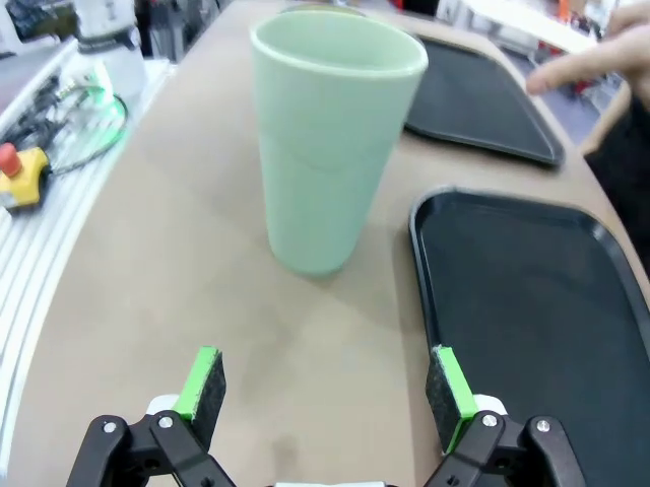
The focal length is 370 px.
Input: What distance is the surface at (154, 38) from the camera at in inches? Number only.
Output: 62.7
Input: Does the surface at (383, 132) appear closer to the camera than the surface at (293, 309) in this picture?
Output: Yes
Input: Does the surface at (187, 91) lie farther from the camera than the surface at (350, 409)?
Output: Yes
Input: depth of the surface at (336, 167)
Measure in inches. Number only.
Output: 6.9
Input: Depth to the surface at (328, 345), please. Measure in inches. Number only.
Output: 9.2
